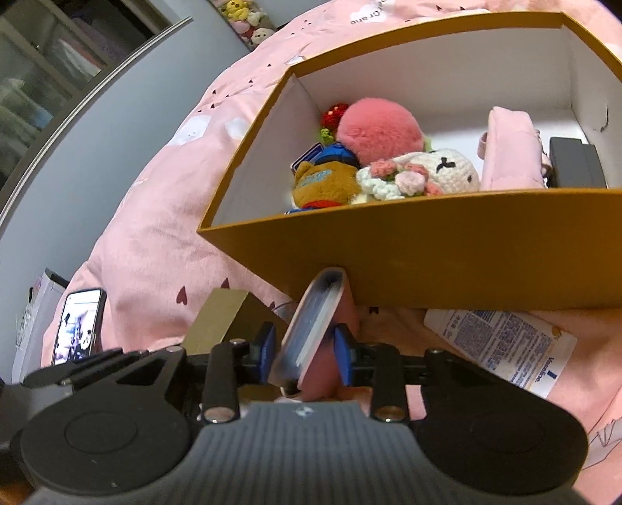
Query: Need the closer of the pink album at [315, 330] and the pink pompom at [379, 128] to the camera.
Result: the pink album
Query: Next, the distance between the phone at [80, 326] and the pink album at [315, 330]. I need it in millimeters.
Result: 269 millimeters
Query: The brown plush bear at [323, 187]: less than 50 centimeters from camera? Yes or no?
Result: yes
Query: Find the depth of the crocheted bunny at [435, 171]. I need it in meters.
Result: 0.174 meters
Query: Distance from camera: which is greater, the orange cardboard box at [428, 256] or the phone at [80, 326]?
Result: the phone
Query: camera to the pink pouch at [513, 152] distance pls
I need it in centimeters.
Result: 11.4 centimeters
